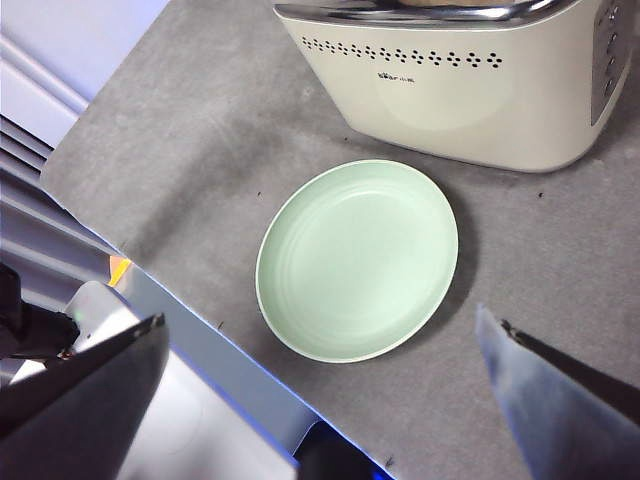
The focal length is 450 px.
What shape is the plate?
The plate is round.
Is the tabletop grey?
Yes, the tabletop is grey.
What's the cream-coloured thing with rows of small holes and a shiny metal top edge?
It looks like a toaster.
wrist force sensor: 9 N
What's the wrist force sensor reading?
9 N
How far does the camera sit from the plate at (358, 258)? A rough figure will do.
Roughly 0.43 metres
